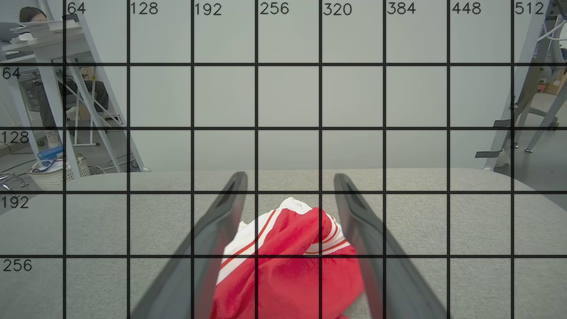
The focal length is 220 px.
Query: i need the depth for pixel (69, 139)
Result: approximately 103 centimeters
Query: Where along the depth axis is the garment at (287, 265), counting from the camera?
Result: approximately 19 centimeters
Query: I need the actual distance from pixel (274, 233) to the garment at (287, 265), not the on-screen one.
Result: approximately 6 centimeters
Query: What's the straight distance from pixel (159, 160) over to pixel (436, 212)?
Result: approximately 87 centimeters
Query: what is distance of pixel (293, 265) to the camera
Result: approximately 20 centimeters
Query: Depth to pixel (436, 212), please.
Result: approximately 31 centimeters
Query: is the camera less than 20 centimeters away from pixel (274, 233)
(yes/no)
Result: no
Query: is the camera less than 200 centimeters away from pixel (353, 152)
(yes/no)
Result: yes
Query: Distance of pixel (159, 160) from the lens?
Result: approximately 82 centimeters
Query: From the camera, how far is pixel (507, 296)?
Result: approximately 20 centimeters
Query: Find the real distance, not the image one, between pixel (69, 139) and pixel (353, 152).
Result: approximately 132 centimeters
